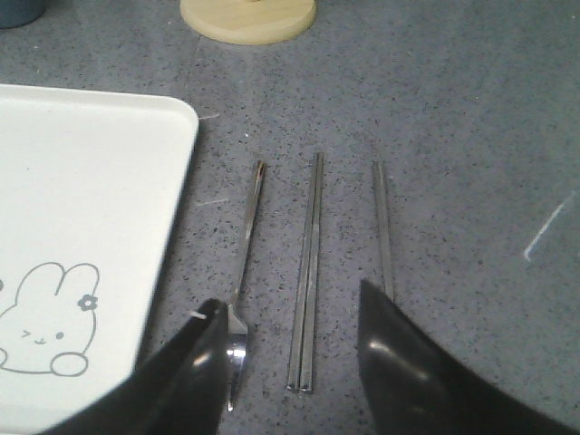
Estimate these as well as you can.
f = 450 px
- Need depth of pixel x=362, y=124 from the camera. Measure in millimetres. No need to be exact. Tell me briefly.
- Depth: 388 millimeters.
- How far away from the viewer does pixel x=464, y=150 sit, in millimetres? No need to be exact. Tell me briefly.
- 372 millimeters from the camera.
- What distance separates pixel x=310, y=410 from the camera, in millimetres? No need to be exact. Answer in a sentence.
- I'd say 243 millimeters.
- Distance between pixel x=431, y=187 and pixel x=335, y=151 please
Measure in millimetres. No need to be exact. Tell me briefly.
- Approximately 80 millimeters.
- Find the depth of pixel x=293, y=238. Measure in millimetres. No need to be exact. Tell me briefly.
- Looks like 311 millimeters.
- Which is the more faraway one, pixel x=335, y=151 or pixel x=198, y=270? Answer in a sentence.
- I think pixel x=335, y=151.
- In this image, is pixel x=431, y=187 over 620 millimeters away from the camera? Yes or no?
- No
